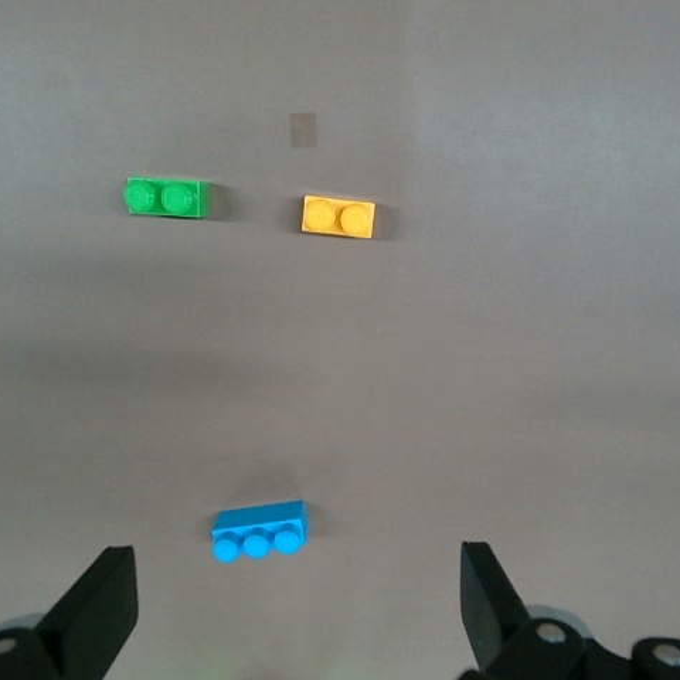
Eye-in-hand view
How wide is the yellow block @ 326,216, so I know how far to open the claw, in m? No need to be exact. 0.03 metres
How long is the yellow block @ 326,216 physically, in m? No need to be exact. 0.06 metres
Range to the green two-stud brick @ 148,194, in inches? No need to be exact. 18 inches
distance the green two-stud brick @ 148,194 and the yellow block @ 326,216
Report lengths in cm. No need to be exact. 15 centimetres
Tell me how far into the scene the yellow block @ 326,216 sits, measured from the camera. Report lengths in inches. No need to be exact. 19 inches
